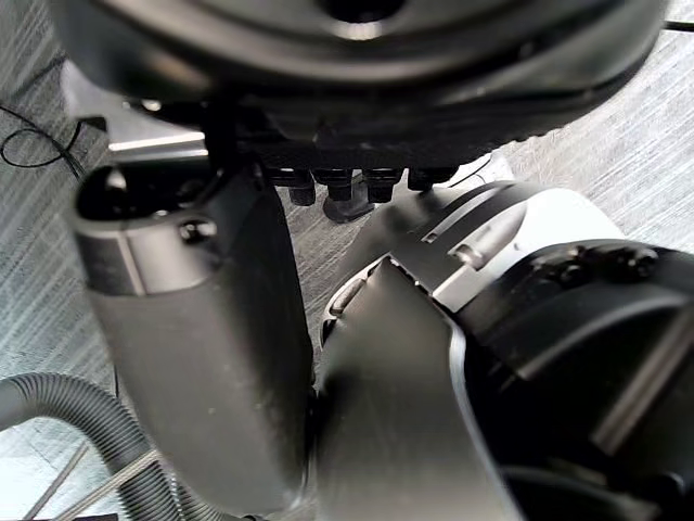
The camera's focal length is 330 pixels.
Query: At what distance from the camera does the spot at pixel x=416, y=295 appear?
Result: 9.2 centimeters
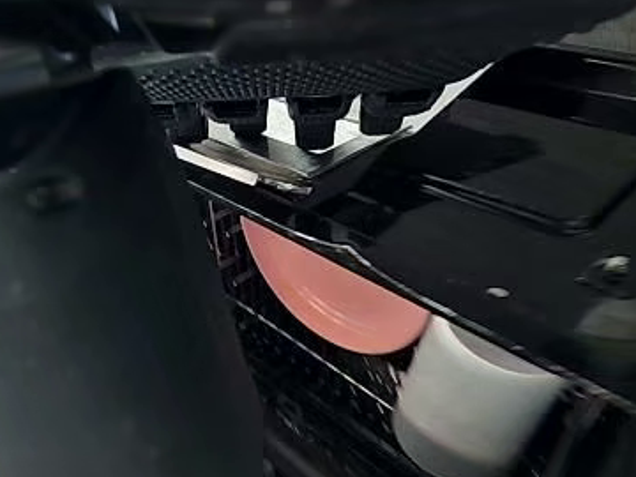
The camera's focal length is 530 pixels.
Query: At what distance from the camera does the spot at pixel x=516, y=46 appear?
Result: 6.3 centimeters
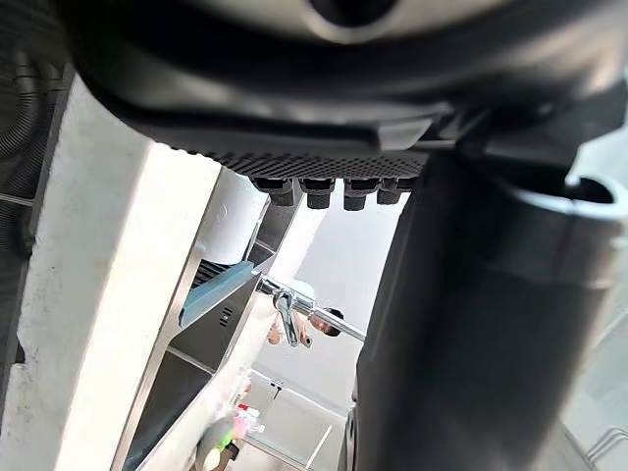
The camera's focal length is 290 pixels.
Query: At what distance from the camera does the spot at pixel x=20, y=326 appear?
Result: 22.0 centimeters
